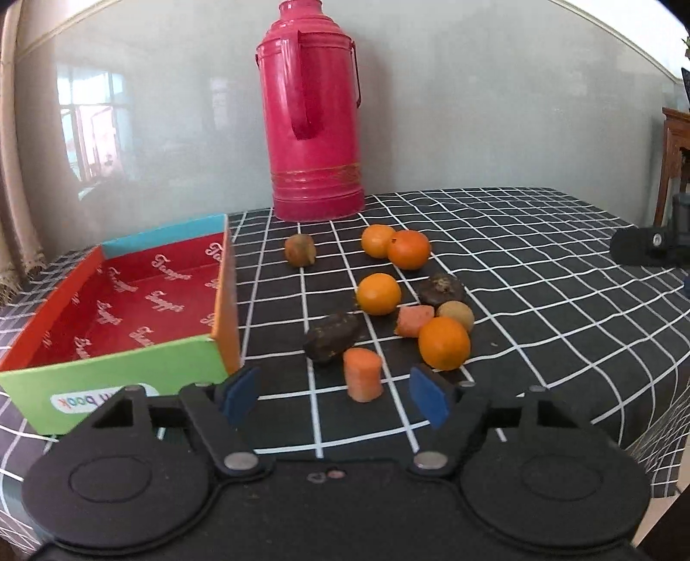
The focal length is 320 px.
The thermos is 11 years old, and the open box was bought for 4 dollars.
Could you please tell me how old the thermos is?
The thermos is 11 years old.
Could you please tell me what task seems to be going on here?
A gripper seems to be about to pick up items from the table, perhaps to put them in the open box.
Determine whether the tall red thermos at (x=317, y=112) is positioned at a distance of less than 75 centimeters from the camera. Reply YES or NO.
YES
Pixel (x=267, y=27) closer than pixel (x=124, y=467)? Reply YES or NO.
NO
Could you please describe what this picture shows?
A black gripper with blue pads faces a table with a dark, white-lined cloth, on which there are oranges, other small round and lumpy items, an open colourful box and a tall reddish-pink thermos.
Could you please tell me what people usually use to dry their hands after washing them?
A towel.
Report the depth value at the point at (x=130, y=298). Use cm.
That's 28.6 centimeters.
Is it the case that pixel (x=335, y=386) is closer to the camera than pixel (x=188, y=397)? Reply YES or NO.
NO
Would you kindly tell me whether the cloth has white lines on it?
Yes, the cloth has white lines on it.
